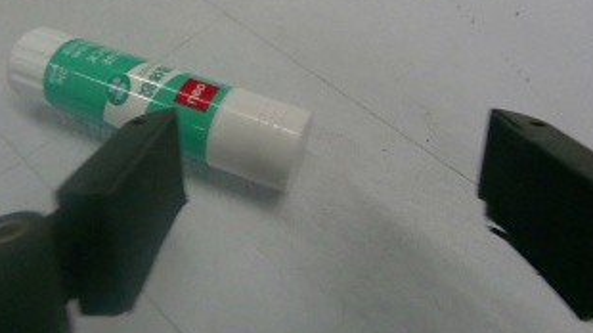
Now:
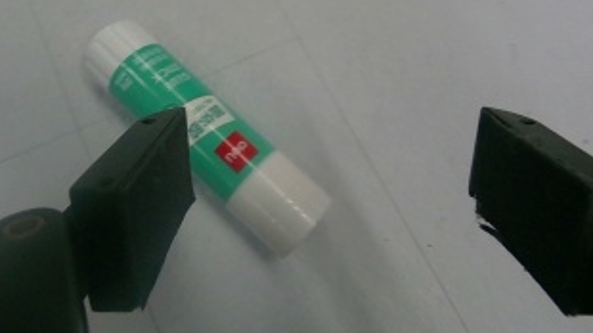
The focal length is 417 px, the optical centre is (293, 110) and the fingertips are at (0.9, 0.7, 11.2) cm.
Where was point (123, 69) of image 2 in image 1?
[52, 68]
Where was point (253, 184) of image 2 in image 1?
[224, 118]
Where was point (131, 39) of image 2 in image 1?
[52, 36]
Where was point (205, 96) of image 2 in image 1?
[147, 62]
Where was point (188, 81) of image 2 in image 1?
[123, 56]
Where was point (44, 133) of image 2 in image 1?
out of view
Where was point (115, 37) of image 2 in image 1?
[36, 38]
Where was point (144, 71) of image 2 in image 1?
[76, 59]
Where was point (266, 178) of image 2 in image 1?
[233, 110]
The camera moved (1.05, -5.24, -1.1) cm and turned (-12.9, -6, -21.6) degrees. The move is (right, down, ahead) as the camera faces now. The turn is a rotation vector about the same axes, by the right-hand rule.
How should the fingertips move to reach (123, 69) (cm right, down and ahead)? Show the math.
In image 1: (52, 68)
Lens distortion: small
With the camera's turn undone = (52, 68) rotated by (12.9, 6, 21.6) degrees = (142, -106)
Parallax in y = -106 − 69 = -175 px
Pixels from centre = -106 − 110 = -216 px
Depth = (focal length × move down − pixels from centre × move ahead) / parallax = (417 × (-5.24) − (-216) × (-1.1)) / (-175) = (-2185.08 − 237.6) / (-175) = -2422.68 / (-175) = 13.8 cm
Right of the camera = (x − centre x) × depth / focal length = (123 − 293) × 13.8 / 417 = -5.6 cm
Down from the camera = (y − centre y) × depth / focal length = (69 − 110) × 13.8 / 417 = -1.4 cm
Offset = (right, down, depth) − fingertips = (-5.6, -1.4, 13.8) − (0.9, 0.7, 11.2) = (-6.5, -2.1, 2.6) cm
Between the fingers? no
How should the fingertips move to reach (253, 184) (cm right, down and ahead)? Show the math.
In image 1: (224, 118)
Lens distortion: small
With the camera's turn undone = (224, 118) rotated by (12.9, 6, 21.6) degrees = (286, 7)
Parallax in y = 7 − 184 = -177 px
Pixels from centre = 7 − 110 = -103 px
Depth = (focal length × move down − pixels from centre × move ahead) / parallax = (417 × (-5.24) − (-103) × (-1.1)) / (-177) = (-2185.08 − 113.3) / (-177) = -2298.38 / (-177) = 13.0 cm
Right of the camera = (x − centre x) × depth / focal length = (253 − 293) × 13.0 / 417 = -1.2 cm
Down from the camera = (y − centre y) × depth / focal length = (184 − 110) × 13.0 / 417 = 2.3 cm
Offset = (right, down, depth) − fingertips = (-1.2, 2.3, 13.0) − (0.9, 0.7, 11.2) = (-2.1, 1.6, 1.8) cm
Between the fingers? no
